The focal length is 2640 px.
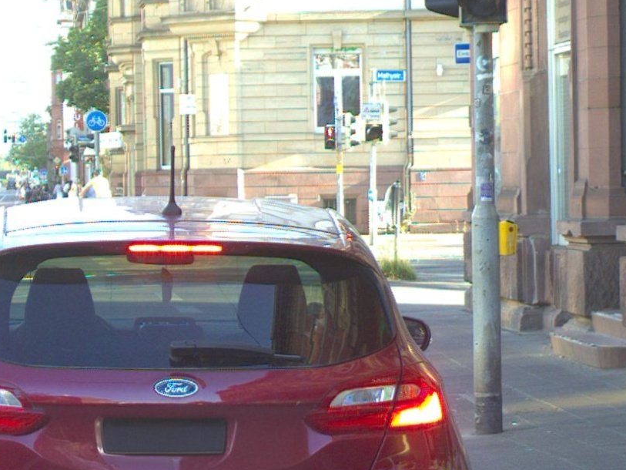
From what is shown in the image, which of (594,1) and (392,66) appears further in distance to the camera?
(392,66)

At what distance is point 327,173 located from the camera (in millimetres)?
65540

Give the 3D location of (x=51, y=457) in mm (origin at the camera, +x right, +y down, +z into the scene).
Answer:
(-686, 579, 6935)

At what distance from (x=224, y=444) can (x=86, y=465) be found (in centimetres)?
39

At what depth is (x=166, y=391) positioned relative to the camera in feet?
22.7

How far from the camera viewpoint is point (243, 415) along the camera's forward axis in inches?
274

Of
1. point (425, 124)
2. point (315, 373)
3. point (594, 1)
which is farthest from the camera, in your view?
point (425, 124)

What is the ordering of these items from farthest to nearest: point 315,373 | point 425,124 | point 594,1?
point 425,124, point 594,1, point 315,373

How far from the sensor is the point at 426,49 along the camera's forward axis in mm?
65463

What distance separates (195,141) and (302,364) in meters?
65.1

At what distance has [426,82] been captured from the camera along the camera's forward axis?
215 ft

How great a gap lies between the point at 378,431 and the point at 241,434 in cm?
36

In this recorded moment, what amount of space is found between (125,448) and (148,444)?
0.20ft

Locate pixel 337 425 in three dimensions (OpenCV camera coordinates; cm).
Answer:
(7, 50, 700)

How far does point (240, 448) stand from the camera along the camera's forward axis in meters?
6.97

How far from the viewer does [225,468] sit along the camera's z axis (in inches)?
275

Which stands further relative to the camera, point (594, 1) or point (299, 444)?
point (594, 1)

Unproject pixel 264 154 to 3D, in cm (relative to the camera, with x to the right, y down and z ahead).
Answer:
(-120, -200, 6566)

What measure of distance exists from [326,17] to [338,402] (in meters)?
58.9

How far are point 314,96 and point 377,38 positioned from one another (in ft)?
6.92

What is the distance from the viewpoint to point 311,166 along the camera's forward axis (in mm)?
65534

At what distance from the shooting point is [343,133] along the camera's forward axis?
65606 millimetres
